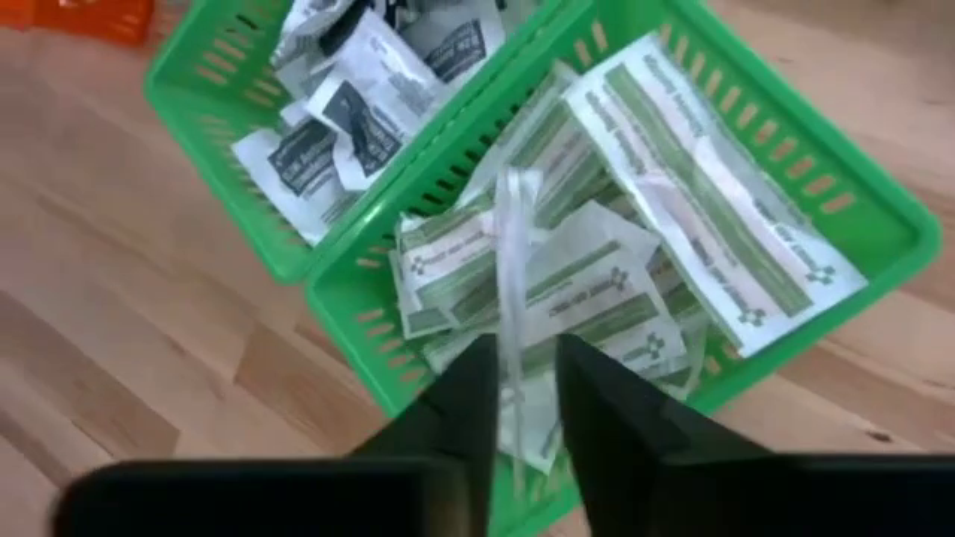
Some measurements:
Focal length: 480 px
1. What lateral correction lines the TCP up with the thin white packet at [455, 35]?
Best guess: 2.1 centimetres to the left.
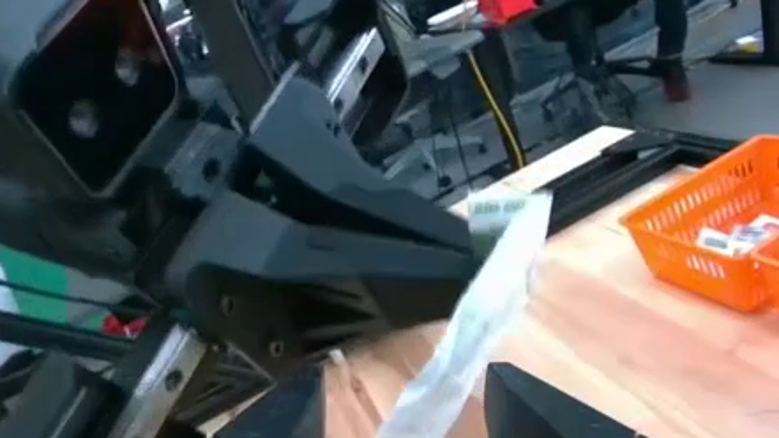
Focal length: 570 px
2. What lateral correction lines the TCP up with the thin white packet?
Best guess: 1.6 centimetres to the right.
